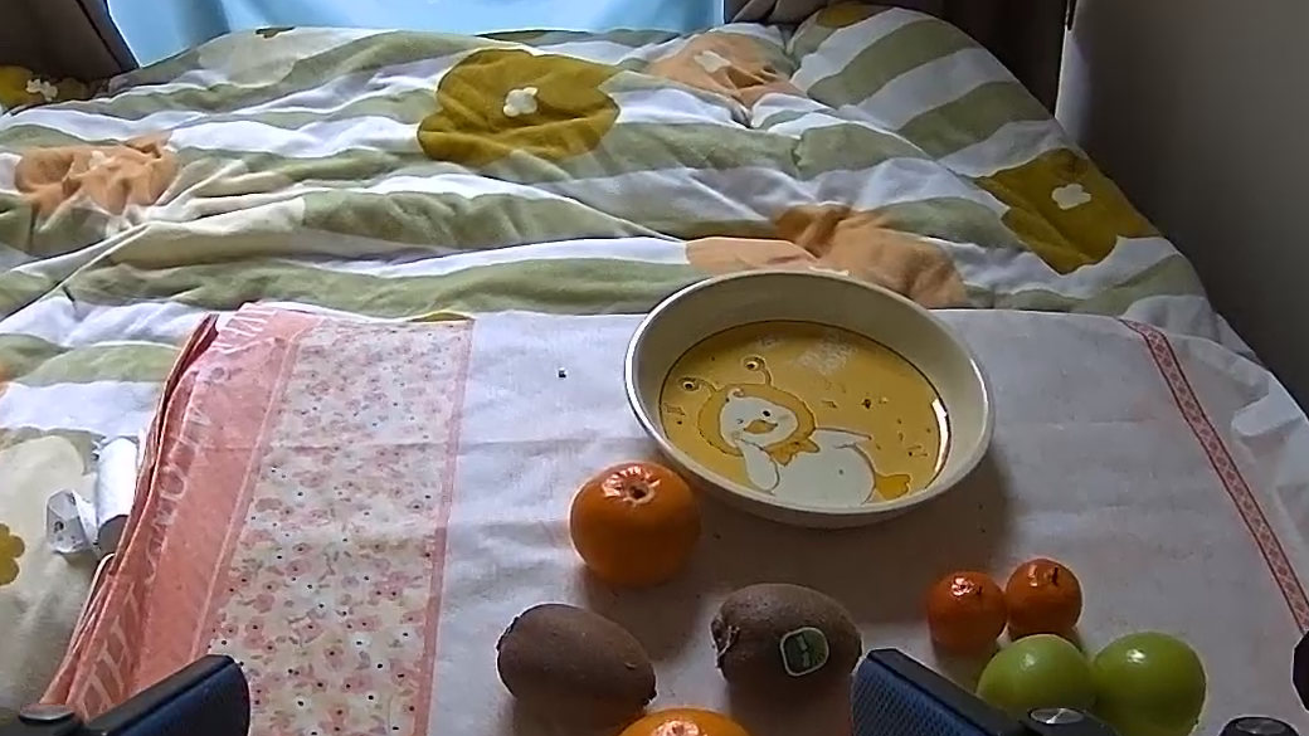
Looking at the plain kiwi at [574, 663], how wide is it? Answer in a sentence.
=> My estimate is 44 mm.
Depth of the plain kiwi at [574, 663] from the viewer? Tell me briefly.
=> 366 mm from the camera.
What length does the plain kiwi at [574, 663] have? Tell me briefly.
=> 66 mm or so.
What's the distance from my viewpoint to the sticker at [804, 646]? Tell me briefly.
=> 361 mm from the camera.
